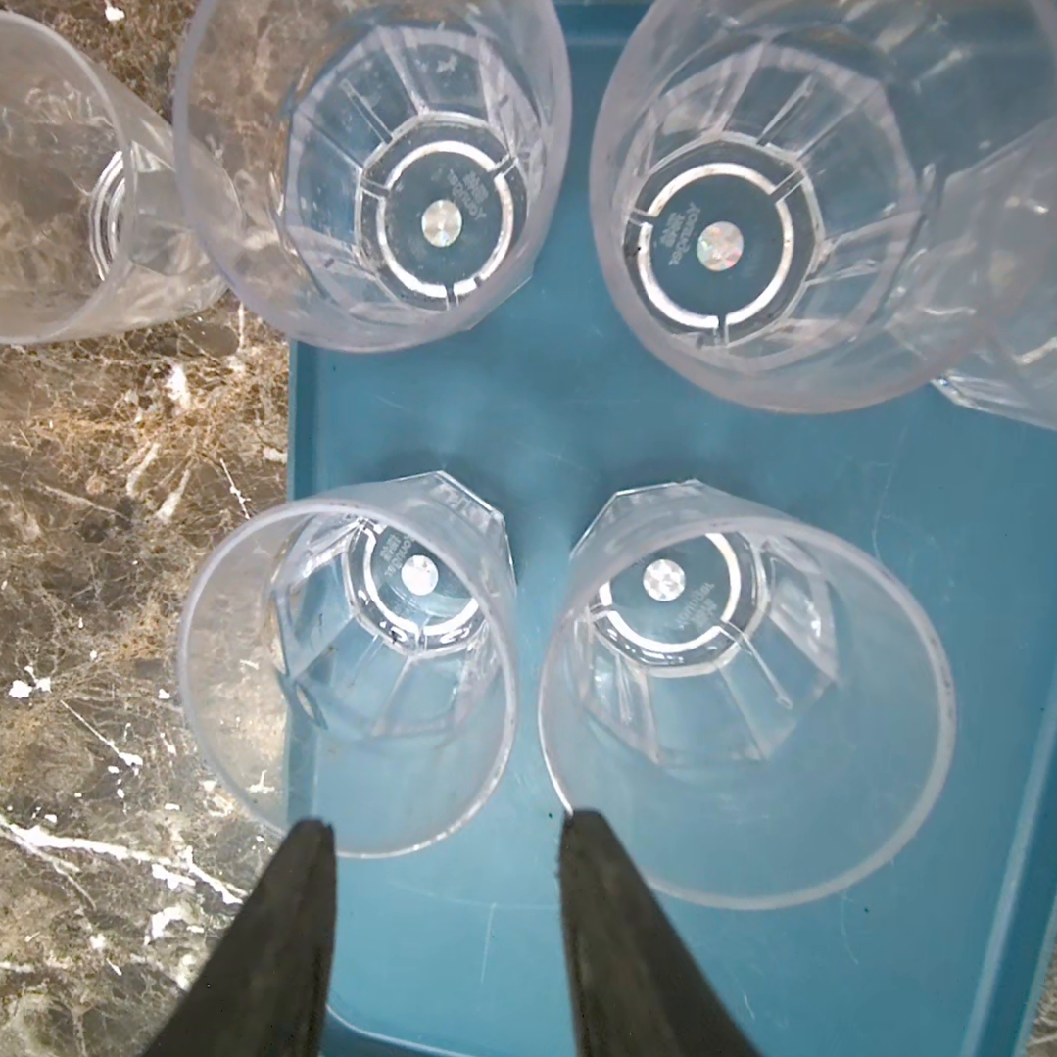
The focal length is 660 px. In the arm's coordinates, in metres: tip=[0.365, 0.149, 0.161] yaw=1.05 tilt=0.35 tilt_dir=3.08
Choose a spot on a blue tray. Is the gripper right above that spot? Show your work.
Blue tray: pixel (1014, 519)
Spot straight below the gripper: (514, 570)
Offset right in the image ≈ 0.157 m
Offset up in the image ≈ 0.021 m
Image right, in the arm's axes = (cos(yaw), sin(yaw)) = (cos(1.05), sin(1.05)) = (0.498, 0.867)
Image up, in the arm's axes = (-sin(yaw), cos(yaw)) = (-0.867, 0.498)
Move = offset right · image right + offset up · image up = 0.157 · (0.498, 0.867) + 0.021 · (-0.867, 0.498) = (0.060, 0.147) m
New position = tip + move = (0.365, 0.149) + (0.060, 0.147) = (0.425, 0.296) m
Length of the move = √(0.060² + 0.147²) = 0.159 m
Lined up (within 0.02 m)? 0.159 ≥ 0.02, so no
